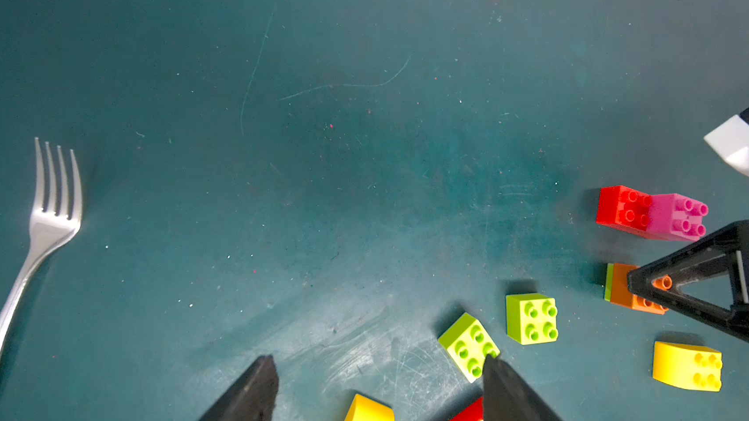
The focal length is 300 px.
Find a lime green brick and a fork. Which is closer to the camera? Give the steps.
Lime green brick: pixel (467, 343), depth ≈ 22.3 cm
Fork: pixel (53, 225), depth ≈ 18.4 cm
Depths: 18.4 < 22.3
Answer: fork
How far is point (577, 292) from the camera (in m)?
0.258
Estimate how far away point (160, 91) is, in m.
0.204
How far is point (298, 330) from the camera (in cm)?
21.3
